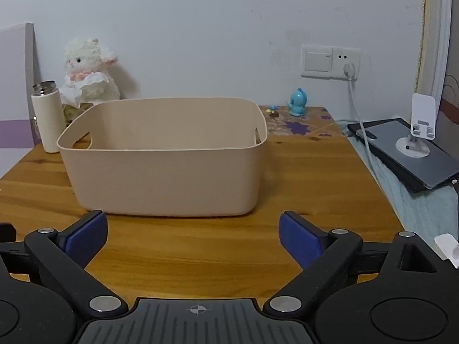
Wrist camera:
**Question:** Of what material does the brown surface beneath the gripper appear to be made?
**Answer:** Wood

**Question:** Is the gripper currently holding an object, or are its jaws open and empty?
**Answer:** Open and empty

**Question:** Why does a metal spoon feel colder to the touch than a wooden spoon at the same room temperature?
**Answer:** Metal conducts heat away from the hand faster than wood does.

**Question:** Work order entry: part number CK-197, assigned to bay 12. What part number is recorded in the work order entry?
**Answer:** CK-197

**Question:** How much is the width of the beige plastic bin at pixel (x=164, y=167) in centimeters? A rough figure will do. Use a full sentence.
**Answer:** The real-world width of the beige plastic bin at pixel (x=164, y=167) is close to 27 cm.

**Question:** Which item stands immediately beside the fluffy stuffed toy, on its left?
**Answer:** A white bottle

